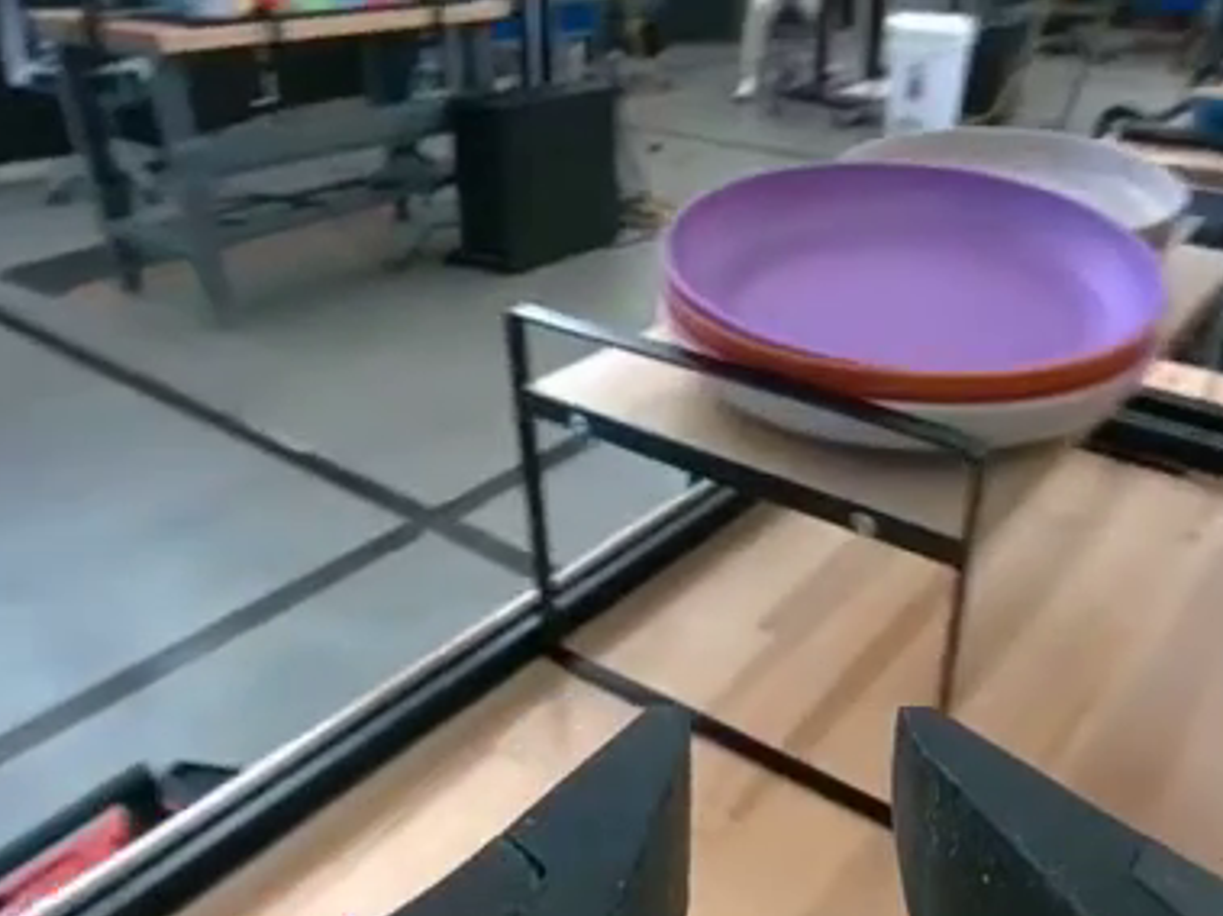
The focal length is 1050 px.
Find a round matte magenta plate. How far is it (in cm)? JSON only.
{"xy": [901, 269], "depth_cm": 45.1}
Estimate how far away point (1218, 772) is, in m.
0.459
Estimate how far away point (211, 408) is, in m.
2.887
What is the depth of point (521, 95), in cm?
357.5
